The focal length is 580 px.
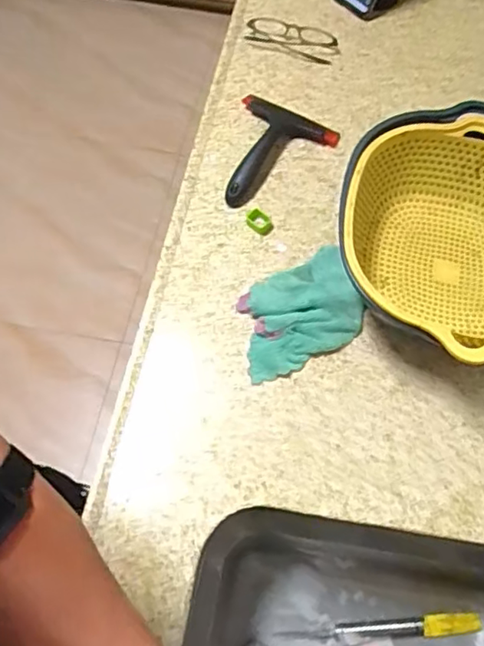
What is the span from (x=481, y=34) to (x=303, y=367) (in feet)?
1.938

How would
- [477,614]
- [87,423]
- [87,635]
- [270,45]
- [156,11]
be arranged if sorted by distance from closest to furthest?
1. [87,635]
2. [477,614]
3. [270,45]
4. [87,423]
5. [156,11]

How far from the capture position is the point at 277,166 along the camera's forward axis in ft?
2.368

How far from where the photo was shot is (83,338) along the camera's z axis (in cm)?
144.8

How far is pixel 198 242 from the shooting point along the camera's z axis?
68.7 centimetres

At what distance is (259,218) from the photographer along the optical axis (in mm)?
693

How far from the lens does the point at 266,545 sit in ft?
2.240

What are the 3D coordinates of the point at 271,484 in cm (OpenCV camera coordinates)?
(2.9, 15.5, 57.7)

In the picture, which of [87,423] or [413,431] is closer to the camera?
[413,431]

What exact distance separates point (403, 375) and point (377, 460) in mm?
95

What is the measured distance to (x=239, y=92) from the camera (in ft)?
2.554

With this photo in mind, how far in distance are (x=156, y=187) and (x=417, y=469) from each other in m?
1.231

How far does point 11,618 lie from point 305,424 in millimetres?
331

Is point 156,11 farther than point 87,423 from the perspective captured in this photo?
Yes

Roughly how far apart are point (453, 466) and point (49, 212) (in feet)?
4.668

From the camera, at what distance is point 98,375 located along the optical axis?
54.69 inches

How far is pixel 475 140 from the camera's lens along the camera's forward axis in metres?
0.626

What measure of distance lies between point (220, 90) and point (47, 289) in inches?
36.44

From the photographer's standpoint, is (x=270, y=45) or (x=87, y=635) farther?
(x=270, y=45)

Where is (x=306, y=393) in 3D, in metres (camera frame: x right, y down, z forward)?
(0.068, 0.073, 0.612)

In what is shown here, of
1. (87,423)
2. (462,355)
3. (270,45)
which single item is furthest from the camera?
(87,423)

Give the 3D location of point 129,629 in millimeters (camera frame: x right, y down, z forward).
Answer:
(-63, 172, 353)

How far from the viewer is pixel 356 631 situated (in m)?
0.719
